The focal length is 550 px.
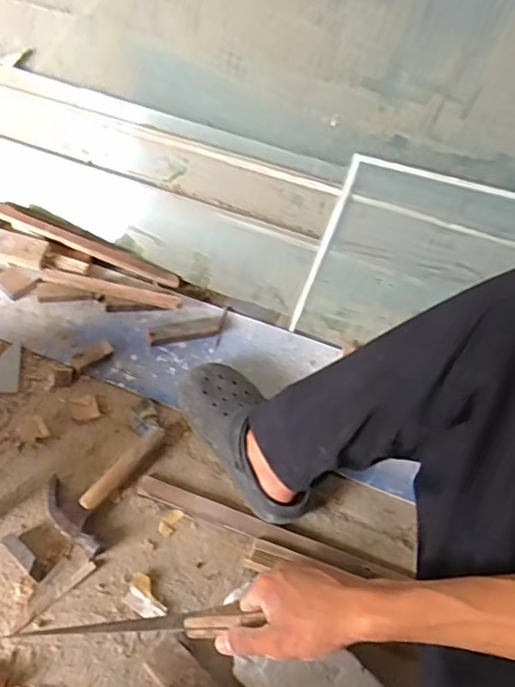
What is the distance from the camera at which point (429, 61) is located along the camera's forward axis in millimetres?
892

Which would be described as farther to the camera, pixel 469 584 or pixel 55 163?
pixel 55 163

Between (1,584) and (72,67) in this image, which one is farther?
(72,67)

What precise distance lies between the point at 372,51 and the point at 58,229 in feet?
1.839

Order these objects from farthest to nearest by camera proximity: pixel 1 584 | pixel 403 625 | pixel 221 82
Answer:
pixel 221 82 → pixel 1 584 → pixel 403 625

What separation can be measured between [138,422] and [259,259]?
14.29 inches

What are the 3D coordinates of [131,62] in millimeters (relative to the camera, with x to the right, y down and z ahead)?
(-223, -458, 933)

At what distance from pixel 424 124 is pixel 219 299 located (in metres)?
0.404

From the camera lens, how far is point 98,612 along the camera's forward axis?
0.691 meters

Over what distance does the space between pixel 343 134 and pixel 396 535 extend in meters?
0.624

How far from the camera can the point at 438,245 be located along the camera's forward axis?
97.9 cm

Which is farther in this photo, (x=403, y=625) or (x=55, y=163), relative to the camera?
(x=55, y=163)

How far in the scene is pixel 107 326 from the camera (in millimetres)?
931

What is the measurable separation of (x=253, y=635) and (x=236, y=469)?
0.354m

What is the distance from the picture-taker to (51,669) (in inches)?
25.08

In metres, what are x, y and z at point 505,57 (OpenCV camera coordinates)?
(0.315, -0.381, 0.898)

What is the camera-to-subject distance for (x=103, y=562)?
727 millimetres

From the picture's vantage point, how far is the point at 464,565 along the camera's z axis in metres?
0.462

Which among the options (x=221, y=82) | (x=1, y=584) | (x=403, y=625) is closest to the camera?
(x=403, y=625)

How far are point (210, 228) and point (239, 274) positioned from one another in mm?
98

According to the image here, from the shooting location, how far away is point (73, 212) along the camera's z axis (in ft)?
3.444

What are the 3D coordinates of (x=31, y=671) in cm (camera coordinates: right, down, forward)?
(-29.8, 43.4, 63.0)

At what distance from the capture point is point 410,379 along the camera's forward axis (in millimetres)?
583
